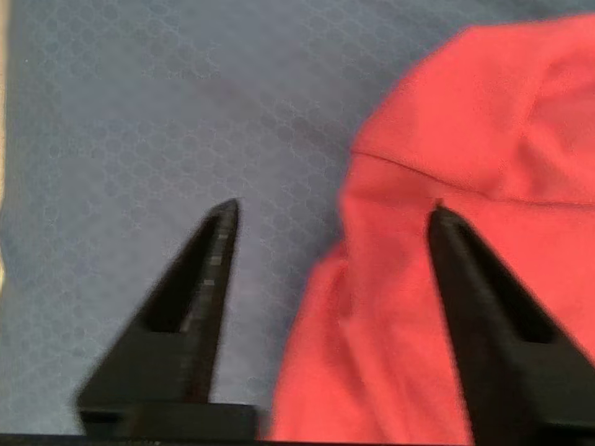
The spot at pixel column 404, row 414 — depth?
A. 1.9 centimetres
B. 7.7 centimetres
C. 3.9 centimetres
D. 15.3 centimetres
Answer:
D
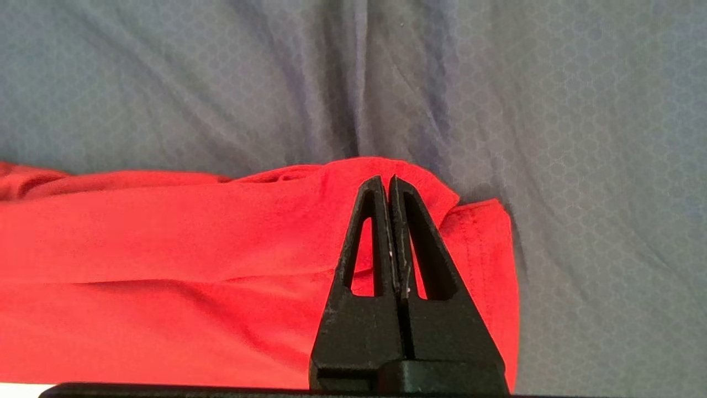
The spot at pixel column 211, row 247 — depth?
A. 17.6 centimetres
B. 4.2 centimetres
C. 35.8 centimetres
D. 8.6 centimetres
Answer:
A
